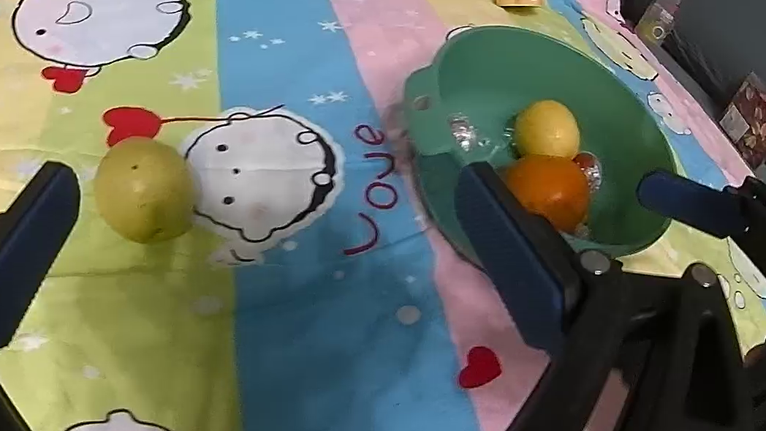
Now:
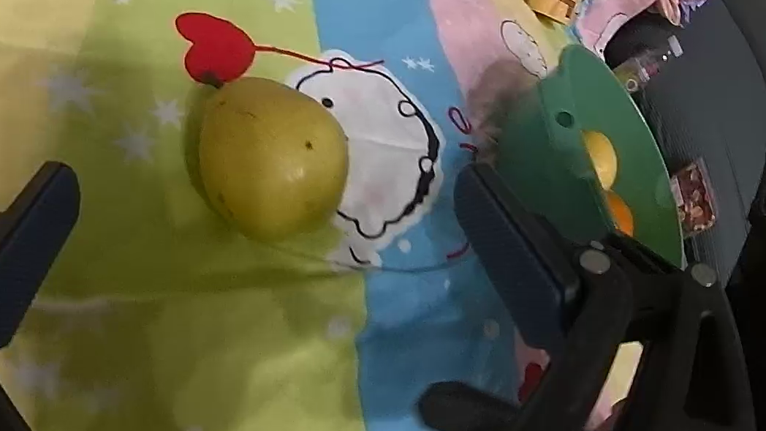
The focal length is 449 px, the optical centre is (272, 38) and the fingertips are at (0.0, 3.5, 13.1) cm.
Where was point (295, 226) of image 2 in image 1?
[147, 226]
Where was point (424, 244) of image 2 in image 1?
[314, 243]
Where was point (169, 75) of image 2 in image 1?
[94, 150]
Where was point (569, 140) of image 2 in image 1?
[425, 121]
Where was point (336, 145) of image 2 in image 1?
[166, 166]
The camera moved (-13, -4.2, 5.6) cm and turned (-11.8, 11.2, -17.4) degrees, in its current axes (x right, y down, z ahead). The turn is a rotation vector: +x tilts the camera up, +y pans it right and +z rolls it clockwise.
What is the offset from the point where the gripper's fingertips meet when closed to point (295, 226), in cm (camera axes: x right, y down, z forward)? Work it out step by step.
In image 1: (147, 226)
Lens distortion: too large to triangulate
Depth ≈ 14.3 cm
Right of the camera ≈ 0.8 cm
Down from the camera ≈ 6.4 cm
Offset = (right, down, depth) - fingertips = (0.8, 6.4, 14.3) - (0.0, 3.5, 13.1) = (0.8, 2.9, 1.2) cm
If I closed now, would that point be between the fingertips? no
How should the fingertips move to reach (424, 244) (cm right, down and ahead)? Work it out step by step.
In image 1: (314, 243)
Lens distortion: too large to triangulate
Depth ≈ 20.0 cm
Right of the camera ≈ 7.7 cm
Down from the camera ≈ 10.4 cm
Offset = (right, down, depth) - fingertips = (7.7, 10.4, 20.0) - (0.0, 3.5, 13.1) = (7.7, 6.9, 6.9) cm
If I closed now, would that point be between the fingertips? no
